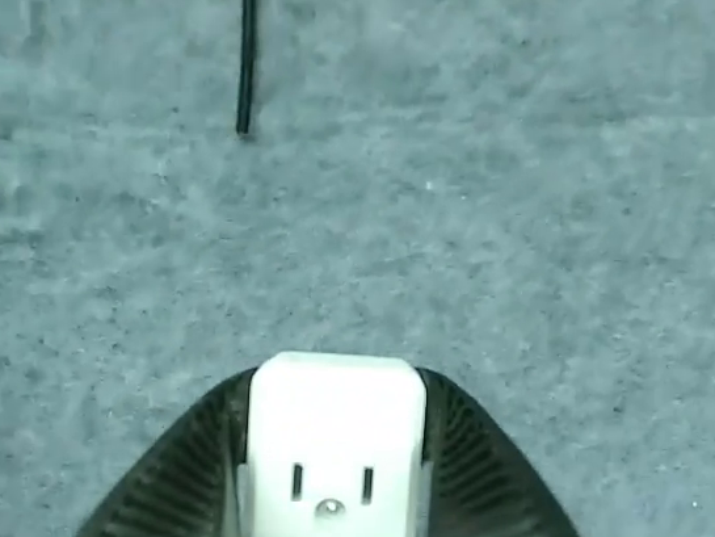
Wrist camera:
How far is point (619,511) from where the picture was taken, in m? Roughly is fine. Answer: about 0.20 metres
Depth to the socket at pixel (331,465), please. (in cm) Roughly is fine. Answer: about 11 centimetres
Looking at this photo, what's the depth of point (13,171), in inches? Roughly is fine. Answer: about 7 inches
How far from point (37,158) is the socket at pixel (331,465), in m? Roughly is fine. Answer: about 0.13 metres
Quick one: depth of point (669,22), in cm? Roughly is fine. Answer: about 16 centimetres
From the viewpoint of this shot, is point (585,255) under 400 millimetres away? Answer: yes
